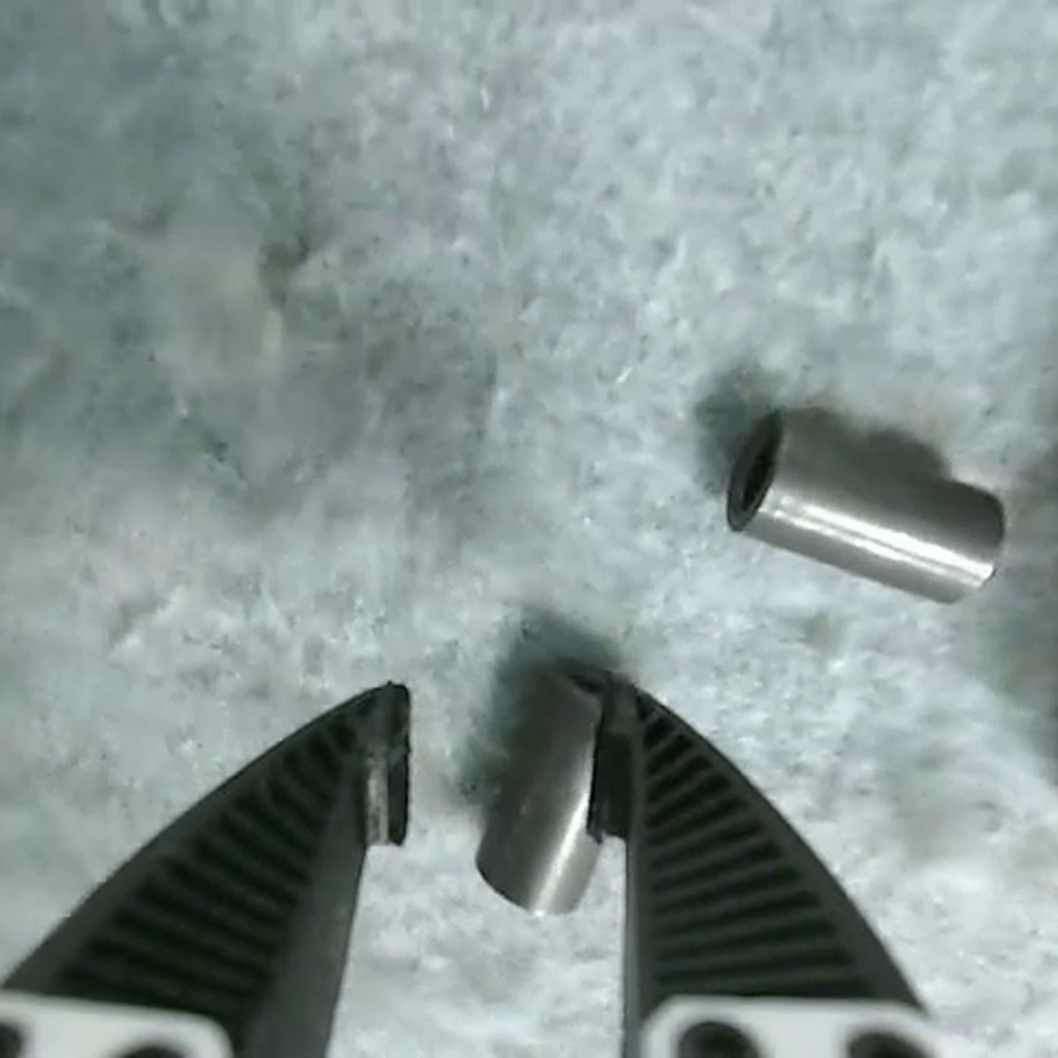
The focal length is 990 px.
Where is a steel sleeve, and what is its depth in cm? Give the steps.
Location: (545, 801)
Edge pixels: (522, 906), (585, 688)
Apparent size = sqrt((585 - 522)^2 + (906 - 688)^2) = 227 px
Real size: about 3.4 cm
Depth = focal length * real size / apparent size = 990 * 3.4 / 227 = 14.8 cm
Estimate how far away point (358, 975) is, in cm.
16.6
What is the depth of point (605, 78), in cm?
13.9
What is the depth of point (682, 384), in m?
0.15
